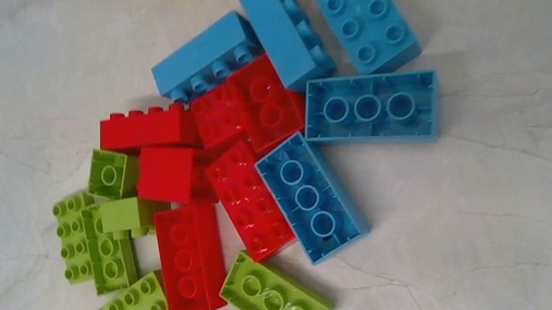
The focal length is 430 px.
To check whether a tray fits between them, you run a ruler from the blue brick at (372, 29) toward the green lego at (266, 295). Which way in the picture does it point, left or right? left
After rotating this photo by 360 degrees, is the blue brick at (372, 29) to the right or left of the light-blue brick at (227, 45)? right
